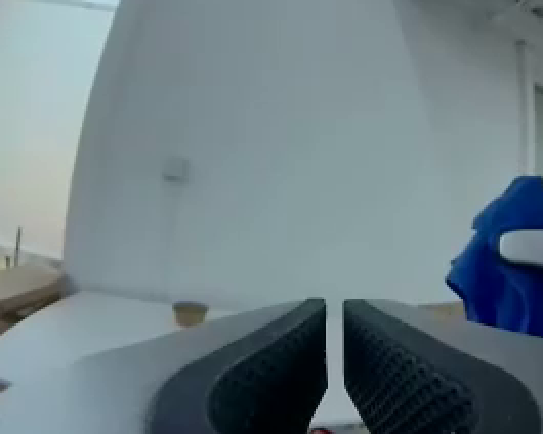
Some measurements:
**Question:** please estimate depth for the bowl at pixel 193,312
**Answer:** 1.0m

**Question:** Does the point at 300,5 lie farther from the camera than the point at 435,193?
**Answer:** No

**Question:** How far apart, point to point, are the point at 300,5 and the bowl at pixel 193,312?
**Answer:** 1.3m

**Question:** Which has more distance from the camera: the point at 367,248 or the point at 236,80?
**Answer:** The point at 367,248

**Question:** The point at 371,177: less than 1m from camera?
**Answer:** No

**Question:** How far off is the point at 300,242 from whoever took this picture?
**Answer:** 1.3m

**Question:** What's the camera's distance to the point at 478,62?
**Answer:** 1.4m

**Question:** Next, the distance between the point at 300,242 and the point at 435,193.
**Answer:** 0.7m

